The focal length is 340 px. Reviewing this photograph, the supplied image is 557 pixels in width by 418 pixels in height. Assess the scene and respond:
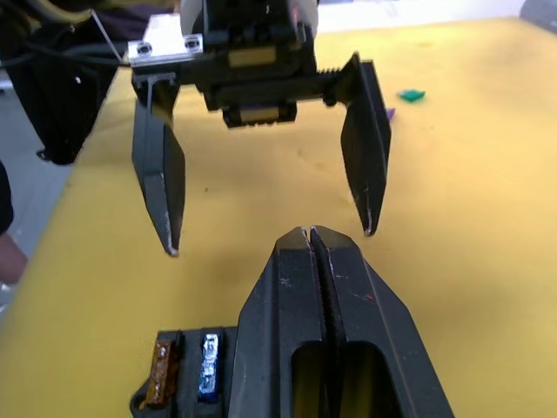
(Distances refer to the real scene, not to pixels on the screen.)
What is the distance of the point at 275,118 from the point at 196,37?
5.7 cm

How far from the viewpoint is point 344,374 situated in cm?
6.1

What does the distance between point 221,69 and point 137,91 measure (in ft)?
0.115

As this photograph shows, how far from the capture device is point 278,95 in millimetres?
164

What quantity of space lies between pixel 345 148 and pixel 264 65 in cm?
5.0

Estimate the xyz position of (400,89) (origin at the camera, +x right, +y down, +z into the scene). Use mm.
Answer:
(113, -115, 329)

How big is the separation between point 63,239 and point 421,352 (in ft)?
0.679

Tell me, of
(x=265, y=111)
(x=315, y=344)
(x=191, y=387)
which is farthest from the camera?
(x=265, y=111)

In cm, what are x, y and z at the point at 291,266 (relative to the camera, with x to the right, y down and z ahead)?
(0.2, 1.2, 7.3)

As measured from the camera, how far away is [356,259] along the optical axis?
0.076 meters

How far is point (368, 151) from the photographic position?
0.137 metres

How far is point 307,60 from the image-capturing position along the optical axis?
151 millimetres

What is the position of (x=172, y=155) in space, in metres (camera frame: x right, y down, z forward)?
(-0.042, -0.022, 0.136)

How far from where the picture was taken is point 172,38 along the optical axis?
14.0cm

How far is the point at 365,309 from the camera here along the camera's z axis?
64 millimetres

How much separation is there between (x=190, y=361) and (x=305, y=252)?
3.34 inches

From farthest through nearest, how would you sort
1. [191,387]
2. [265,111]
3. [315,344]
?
[265,111]
[191,387]
[315,344]

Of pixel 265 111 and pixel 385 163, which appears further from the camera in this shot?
pixel 265 111

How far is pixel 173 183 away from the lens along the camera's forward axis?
5.22 inches

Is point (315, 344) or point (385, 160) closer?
point (315, 344)

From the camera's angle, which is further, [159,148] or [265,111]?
[265,111]

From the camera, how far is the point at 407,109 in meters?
0.300

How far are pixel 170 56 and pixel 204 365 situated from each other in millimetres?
121
